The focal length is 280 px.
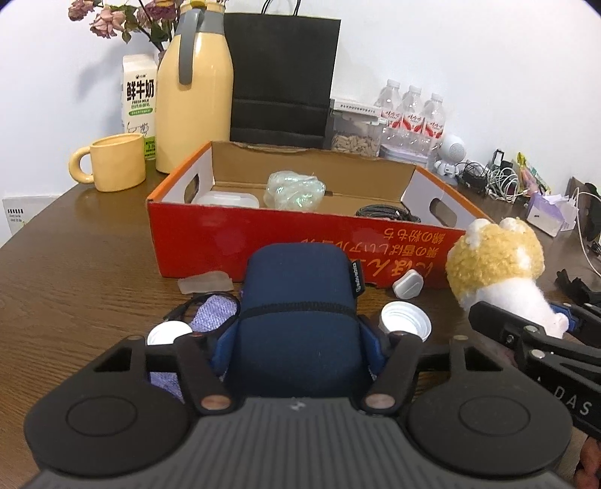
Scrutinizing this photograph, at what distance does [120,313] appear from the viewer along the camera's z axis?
180mm

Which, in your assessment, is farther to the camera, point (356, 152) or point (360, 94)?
point (360, 94)

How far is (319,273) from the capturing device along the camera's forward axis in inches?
5.77

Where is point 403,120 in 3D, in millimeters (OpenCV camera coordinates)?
(253, -317, 594)

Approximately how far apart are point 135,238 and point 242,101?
1.256 feet

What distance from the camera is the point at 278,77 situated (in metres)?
0.48

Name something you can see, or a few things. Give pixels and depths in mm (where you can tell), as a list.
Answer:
- red cardboard box [261, 242]
- navy pouch [299, 320]: 123 mm

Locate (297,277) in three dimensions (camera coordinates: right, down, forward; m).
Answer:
(-0.001, 0.013, 0.144)

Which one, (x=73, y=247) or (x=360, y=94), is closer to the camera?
(x=73, y=247)

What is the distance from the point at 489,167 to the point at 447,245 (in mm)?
717

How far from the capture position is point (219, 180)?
0.40 meters

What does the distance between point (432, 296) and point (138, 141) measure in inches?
17.57

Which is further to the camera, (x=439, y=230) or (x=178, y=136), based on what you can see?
(x=178, y=136)

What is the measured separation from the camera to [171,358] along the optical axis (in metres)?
0.09

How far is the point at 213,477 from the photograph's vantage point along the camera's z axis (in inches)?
1.40

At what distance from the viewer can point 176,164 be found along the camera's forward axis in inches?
16.65

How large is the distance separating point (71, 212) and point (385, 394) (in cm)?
42.6

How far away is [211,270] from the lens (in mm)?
217
